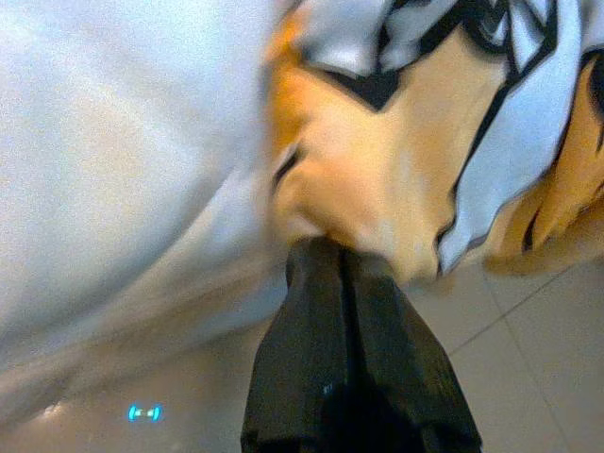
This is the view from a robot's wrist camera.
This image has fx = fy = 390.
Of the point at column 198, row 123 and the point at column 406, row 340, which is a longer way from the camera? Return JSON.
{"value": "point at column 198, row 123"}

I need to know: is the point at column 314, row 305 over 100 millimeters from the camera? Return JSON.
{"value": false}

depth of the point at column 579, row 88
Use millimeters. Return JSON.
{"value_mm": 141}

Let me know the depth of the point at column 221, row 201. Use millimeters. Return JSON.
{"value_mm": 98}

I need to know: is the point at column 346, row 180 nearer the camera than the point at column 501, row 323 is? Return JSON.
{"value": true}

